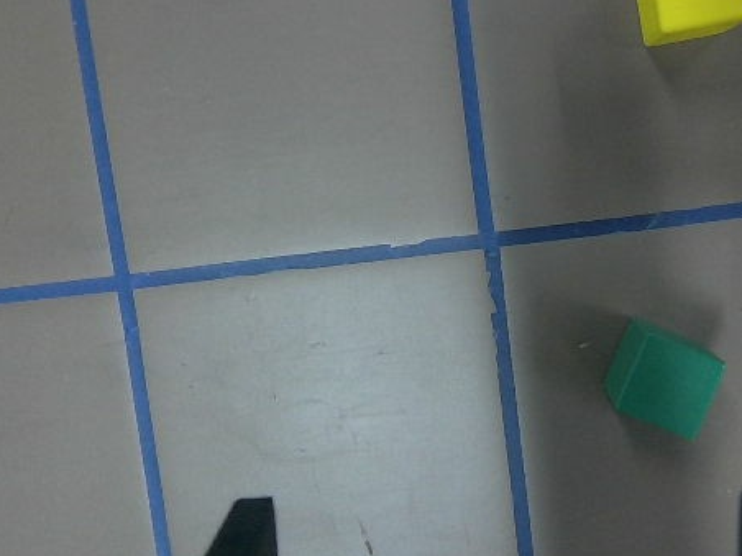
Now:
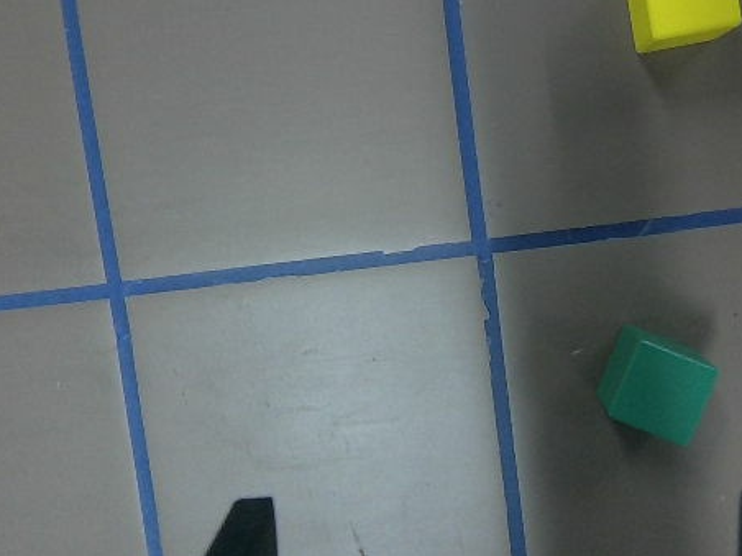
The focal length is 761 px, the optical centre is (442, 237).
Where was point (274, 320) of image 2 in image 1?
[282, 313]
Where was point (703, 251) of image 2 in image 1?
[711, 245]
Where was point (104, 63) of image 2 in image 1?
[112, 55]
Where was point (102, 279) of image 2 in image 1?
[110, 272]
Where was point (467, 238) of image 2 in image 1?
[474, 232]
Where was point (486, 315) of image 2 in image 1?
[493, 308]
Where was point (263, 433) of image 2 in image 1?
[270, 426]
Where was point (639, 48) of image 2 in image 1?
[647, 41]
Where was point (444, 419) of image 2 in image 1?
[450, 412]
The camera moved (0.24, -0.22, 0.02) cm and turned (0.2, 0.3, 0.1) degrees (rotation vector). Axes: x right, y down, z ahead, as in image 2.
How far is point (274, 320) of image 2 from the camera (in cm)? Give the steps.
Same point in image 1: (282, 313)
Lens distortion: small
Without the rotation = (282, 313) rotated by (-0.2, -0.3, -0.1) degrees = (278, 316)
Disparity in x = 278 - 274 = 4 px, too small to triangulate
Estimated depth ≈ 49.1 cm
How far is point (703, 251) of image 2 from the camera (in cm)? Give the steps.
Same point in image 1: (711, 245)
Lens distortion: small
Without the rotation = (711, 245) rotated by (-0.2, -0.3, -0.1) degrees = (707, 247)
Disparity in x = 707 - 703 = 4 px, too small to triangulate
Estimated depth ≈ 47.6 cm
